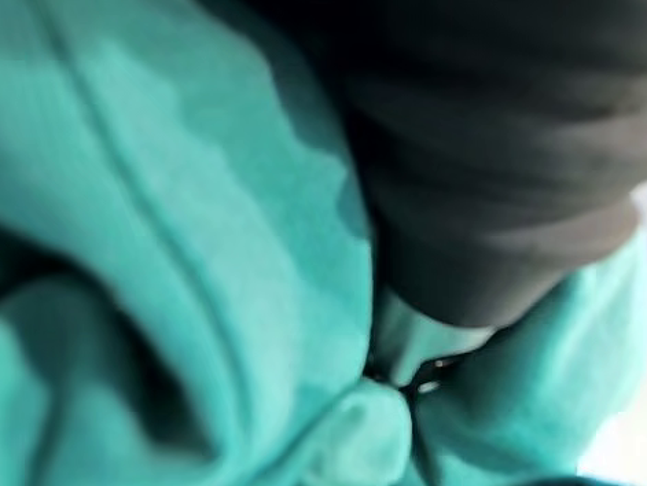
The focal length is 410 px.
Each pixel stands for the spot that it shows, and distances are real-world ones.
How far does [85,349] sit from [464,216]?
6.5 cm

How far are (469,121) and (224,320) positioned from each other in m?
0.05

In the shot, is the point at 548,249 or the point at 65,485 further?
the point at 548,249

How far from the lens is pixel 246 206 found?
0.199 feet

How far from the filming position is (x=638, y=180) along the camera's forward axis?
0.07 meters

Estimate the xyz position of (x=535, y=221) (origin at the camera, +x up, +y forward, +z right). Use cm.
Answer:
(0.4, 7.3, 3.6)

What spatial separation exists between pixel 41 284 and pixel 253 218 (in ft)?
0.12

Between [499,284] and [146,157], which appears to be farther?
[499,284]

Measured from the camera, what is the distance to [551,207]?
7.2cm

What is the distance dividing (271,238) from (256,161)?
1.2 cm

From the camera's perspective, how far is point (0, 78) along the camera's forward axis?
2.00 inches

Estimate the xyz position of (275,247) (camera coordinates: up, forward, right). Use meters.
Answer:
(-0.001, 0.065, -0.008)

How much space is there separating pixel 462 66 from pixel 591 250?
0.04 meters

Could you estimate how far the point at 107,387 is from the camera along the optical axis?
0.198 ft

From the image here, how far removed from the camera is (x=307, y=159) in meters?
0.07

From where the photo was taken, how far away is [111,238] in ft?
0.20

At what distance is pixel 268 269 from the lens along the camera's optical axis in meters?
0.06

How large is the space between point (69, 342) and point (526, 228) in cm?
7.7

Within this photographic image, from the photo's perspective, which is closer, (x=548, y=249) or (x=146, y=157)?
(x=146, y=157)

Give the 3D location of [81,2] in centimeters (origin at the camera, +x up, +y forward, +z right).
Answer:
(3.3, 5.4, -3.3)

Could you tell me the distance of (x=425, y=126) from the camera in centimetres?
6.7
